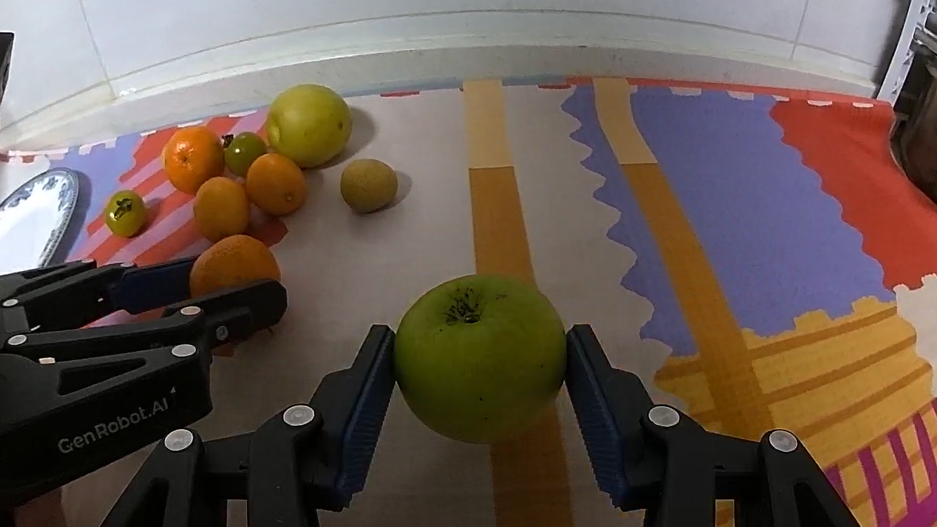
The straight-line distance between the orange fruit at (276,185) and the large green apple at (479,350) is 15.1 cm.
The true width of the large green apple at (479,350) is 4.3 cm.
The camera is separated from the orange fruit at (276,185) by 19.6 cm.
